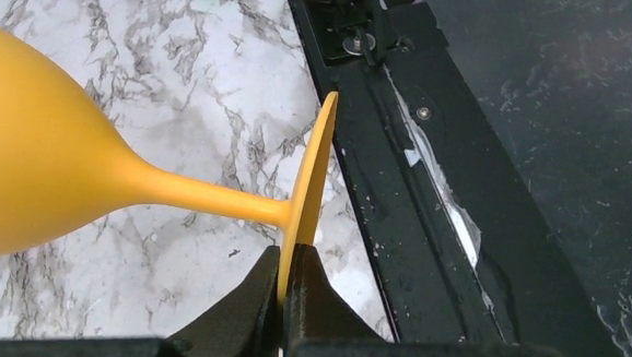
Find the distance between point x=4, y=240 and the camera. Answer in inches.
5.1in.
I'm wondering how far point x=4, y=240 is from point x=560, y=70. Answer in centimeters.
42.5cm.
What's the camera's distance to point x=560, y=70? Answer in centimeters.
41.2cm.
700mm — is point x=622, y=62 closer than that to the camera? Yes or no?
Yes.
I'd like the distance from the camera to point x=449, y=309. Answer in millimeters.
307mm.
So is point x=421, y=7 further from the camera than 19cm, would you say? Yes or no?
Yes.
